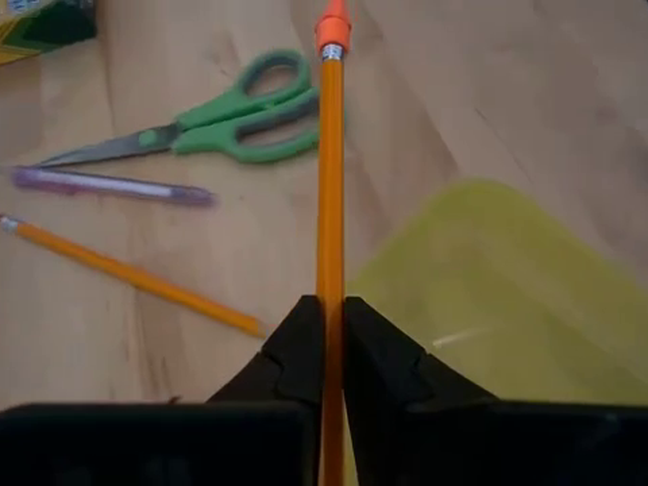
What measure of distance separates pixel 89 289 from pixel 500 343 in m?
0.218

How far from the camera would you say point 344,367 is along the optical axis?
0.290 ft

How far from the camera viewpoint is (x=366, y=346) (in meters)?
0.078

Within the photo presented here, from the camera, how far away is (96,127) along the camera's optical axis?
0.938ft

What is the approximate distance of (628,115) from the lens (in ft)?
0.857

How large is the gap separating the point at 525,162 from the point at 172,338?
0.711ft

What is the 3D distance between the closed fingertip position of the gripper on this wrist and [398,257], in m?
0.130

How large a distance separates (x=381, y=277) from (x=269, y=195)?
81 millimetres

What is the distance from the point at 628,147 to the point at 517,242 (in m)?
0.088

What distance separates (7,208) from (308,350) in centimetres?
27.9

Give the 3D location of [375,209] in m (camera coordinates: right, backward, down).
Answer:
(0.028, -0.247, -0.018)

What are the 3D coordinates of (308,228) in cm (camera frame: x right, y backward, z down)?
(-0.9, -24.5, -0.8)

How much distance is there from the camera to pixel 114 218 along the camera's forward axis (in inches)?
10.10

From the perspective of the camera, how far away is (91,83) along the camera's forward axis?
0.303 metres

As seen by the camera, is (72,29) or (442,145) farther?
(72,29)

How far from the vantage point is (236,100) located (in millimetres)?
270

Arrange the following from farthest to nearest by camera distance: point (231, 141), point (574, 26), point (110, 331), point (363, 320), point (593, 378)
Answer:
point (574, 26) → point (231, 141) → point (110, 331) → point (593, 378) → point (363, 320)

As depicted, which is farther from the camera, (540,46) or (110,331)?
(540,46)

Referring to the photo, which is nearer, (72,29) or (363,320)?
(363,320)

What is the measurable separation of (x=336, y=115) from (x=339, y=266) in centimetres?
4.4

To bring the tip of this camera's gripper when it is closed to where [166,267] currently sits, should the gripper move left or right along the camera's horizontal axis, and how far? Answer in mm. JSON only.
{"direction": "left", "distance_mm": 91}

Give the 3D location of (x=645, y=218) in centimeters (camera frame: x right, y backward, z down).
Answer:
(16.5, -23.5, -1.3)

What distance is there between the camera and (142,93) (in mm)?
295

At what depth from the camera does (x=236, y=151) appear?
25.8 cm

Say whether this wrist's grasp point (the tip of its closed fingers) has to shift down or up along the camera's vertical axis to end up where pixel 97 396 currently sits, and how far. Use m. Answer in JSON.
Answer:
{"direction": "down", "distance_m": 0.058}

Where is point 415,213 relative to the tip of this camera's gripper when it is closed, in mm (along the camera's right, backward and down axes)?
(47, -134, -36)

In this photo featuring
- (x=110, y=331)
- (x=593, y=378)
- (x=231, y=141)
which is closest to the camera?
(x=593, y=378)
